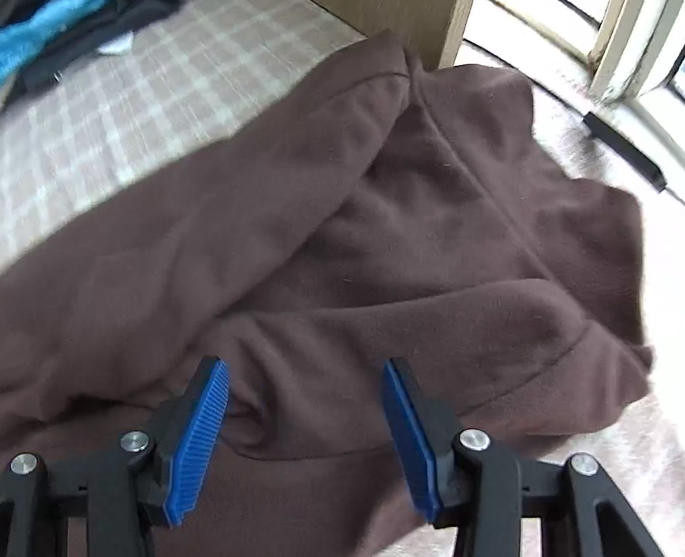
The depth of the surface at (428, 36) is 23.7 centimetres.
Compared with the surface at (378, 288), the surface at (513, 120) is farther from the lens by 3.8 centimetres.
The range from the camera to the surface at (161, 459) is 6.6 centimetres.
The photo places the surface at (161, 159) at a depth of 23.5 centimetres.
